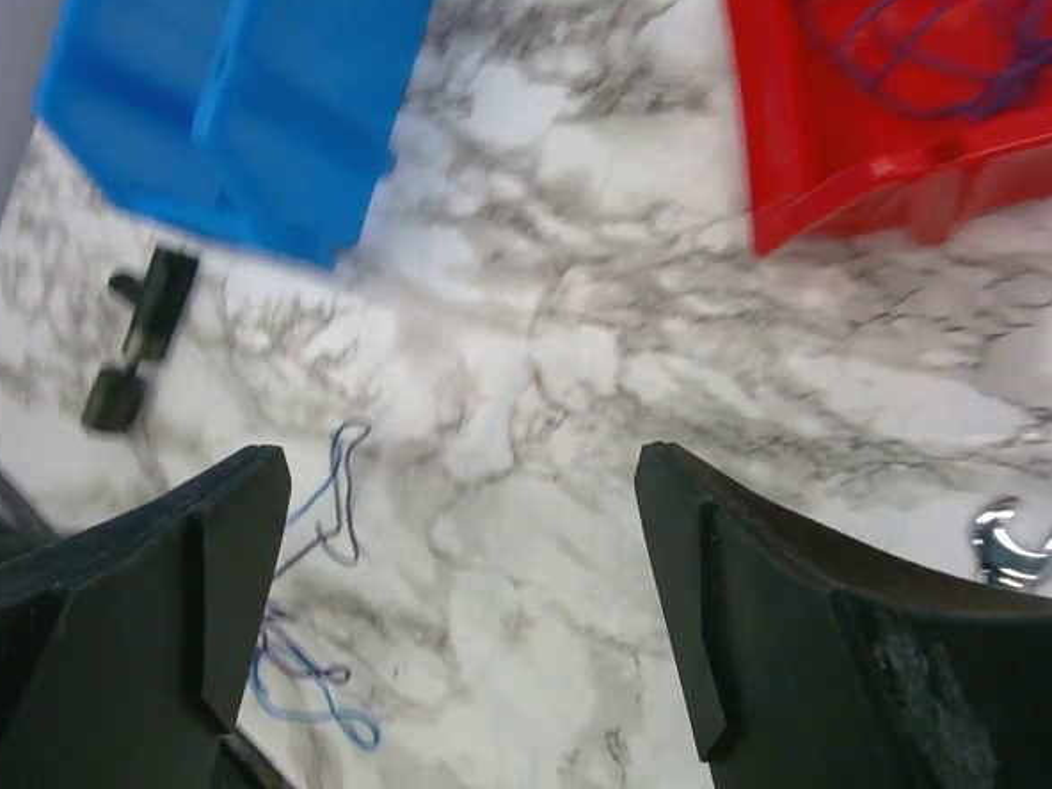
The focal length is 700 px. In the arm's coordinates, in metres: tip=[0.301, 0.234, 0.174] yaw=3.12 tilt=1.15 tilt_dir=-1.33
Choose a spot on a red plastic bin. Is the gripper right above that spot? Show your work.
Red plastic bin: at (798, 105)
Spot straight below the gripper: (664, 482)
Gap right in the picture ≈ 0.066 m
Gap up in the picture ≈ 0.122 m
Picture right, in the arm's axes = (cos(yaw), sin(yaw)) = (cos(3.12), sin(3.12)) = (-1.000, 0.022)
Picture up, in the arm's axes = (-sin(yaw), cos(yaw)) = (-0.022, -1.000)
Move = gap right × picture right + gap up × picture up = 0.066 × (-1.000, 0.022) + 0.122 × (-0.022, -1.000) = (-0.069, -0.121) m
Goal = tip + move = (0.301, 0.234) + (-0.069, -0.121) = (0.232, 0.113) m
Length of the move = √((-0.069)² + (-0.121)²) = 0.139 m
Lined up (within 0.02 m)? 0.139 ≥ 0.02, so no
